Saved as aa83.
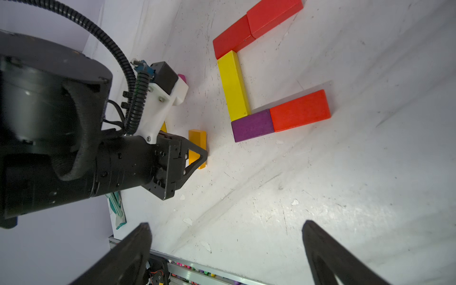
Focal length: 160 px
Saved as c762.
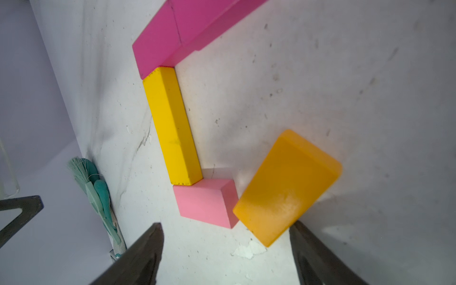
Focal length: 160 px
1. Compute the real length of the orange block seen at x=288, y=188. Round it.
Approximately 0.06m
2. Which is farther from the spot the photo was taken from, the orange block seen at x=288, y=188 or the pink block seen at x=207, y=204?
The pink block
